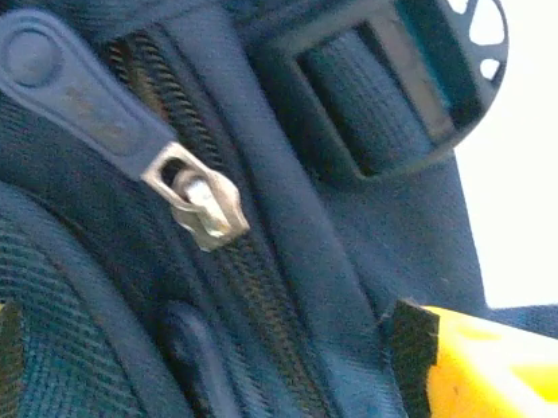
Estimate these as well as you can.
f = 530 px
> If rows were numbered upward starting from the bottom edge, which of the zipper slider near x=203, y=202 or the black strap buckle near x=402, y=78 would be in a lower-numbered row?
the zipper slider
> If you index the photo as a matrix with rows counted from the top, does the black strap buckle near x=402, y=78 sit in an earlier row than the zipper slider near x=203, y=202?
yes
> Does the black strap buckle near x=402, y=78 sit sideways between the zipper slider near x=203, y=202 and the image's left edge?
no
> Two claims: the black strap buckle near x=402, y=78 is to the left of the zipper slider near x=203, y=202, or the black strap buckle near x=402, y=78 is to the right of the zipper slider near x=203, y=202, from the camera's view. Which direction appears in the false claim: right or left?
left
